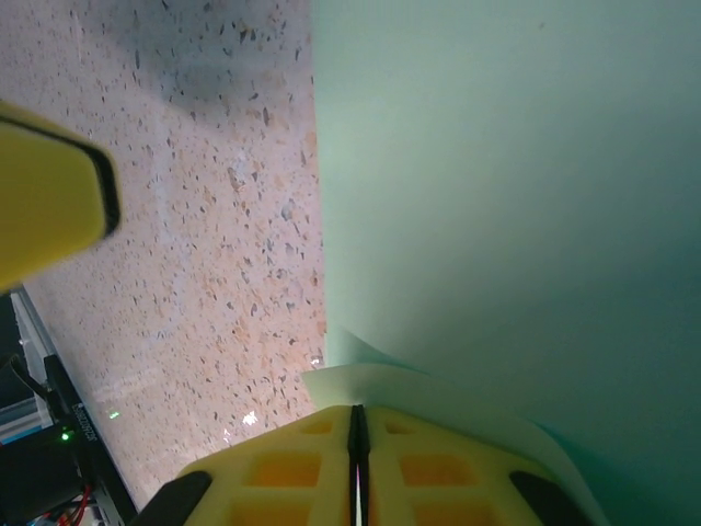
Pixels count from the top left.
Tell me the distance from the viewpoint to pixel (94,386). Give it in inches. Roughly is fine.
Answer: Depth: 12in.
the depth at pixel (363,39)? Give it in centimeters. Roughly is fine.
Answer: I'd say 7cm.
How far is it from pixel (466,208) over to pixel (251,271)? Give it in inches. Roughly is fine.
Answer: 3in or so.
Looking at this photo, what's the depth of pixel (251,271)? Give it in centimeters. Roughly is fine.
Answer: I'd say 12cm.
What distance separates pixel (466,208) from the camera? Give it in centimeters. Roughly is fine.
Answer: 7cm or so.
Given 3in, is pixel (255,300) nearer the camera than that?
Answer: no
